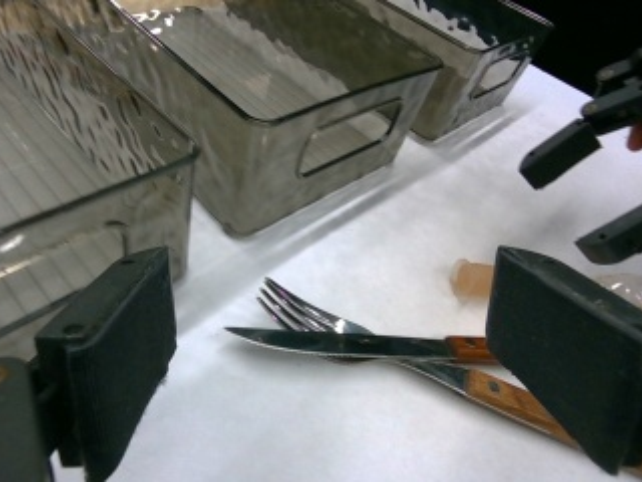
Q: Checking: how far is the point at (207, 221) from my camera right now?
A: 23.7 cm
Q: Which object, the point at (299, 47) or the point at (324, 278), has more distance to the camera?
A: The point at (299, 47)
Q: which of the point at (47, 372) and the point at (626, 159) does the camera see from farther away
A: The point at (626, 159)
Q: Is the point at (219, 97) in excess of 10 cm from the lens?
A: Yes
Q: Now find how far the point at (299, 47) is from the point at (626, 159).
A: 32.3 cm
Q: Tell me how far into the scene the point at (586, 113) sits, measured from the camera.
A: 24.4 cm
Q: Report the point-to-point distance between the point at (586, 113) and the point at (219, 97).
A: 19.7 cm
